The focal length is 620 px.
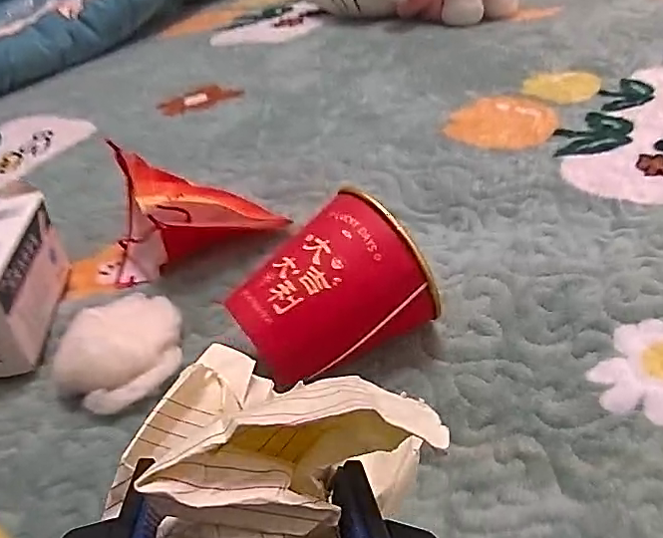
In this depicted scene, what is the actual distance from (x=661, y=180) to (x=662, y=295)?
0.395 ft

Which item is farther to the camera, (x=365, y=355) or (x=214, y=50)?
(x=214, y=50)

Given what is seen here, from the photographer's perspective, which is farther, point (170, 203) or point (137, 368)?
point (170, 203)

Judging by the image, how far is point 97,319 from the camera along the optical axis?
0.311 metres

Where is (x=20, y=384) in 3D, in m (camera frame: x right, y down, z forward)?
(-0.176, 0.064, 0.314)

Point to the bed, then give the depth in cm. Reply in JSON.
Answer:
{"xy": [591, 288], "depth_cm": 30.4}

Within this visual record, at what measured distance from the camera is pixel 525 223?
35.5cm

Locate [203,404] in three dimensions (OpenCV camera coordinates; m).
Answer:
(-0.030, 0.032, 0.140)

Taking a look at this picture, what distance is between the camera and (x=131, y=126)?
584mm

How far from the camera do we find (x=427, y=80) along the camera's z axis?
539 mm

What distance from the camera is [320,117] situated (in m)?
0.517

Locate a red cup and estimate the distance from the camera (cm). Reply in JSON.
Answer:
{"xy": [332, 293], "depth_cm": 26.0}

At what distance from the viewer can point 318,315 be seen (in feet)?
0.850

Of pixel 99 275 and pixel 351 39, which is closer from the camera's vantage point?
pixel 99 275

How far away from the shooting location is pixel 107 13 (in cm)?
82.3

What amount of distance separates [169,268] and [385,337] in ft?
0.524

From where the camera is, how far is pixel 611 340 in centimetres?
27.4

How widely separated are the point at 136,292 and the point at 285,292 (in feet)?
0.472

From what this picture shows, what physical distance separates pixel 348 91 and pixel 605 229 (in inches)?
11.56
